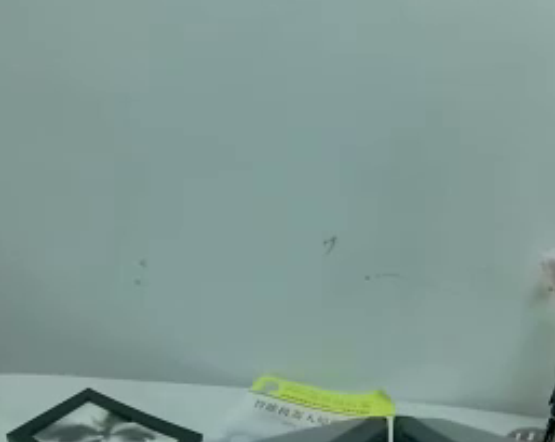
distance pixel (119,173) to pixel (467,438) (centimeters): 50.5
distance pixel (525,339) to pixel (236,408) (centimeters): 44.4
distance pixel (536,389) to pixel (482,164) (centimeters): 39.7
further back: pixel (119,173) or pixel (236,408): pixel (119,173)
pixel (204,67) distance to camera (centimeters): 45.8
